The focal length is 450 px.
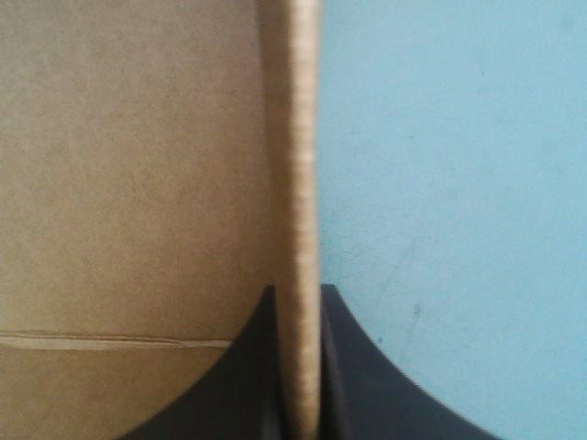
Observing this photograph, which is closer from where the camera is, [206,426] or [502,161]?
[206,426]

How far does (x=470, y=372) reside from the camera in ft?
1.176

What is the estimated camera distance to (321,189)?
388mm

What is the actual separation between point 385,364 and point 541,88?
0.401 metres

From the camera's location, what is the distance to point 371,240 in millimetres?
379

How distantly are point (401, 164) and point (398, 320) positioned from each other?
13.0 centimetres

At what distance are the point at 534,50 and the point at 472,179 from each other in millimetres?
133

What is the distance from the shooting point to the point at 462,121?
39.8cm

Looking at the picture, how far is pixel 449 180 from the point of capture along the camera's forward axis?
38.8 centimetres

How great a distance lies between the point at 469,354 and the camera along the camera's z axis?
1.184 feet

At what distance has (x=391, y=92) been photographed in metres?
0.402

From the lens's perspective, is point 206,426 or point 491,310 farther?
point 491,310

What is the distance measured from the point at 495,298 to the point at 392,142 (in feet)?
0.503

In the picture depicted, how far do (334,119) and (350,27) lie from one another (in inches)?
3.47

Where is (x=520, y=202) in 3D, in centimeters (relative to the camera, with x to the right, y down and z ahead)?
(19.2, 0.3, 38.4)

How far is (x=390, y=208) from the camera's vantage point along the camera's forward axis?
384 mm

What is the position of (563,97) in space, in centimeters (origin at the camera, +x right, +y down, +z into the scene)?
(23.7, -8.9, 40.1)

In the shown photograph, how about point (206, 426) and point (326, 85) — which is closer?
point (206, 426)

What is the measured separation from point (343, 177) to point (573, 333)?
221mm

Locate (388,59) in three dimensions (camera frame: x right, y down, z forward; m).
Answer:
(0.086, -0.125, 0.408)

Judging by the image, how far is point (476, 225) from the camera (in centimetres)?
38.1
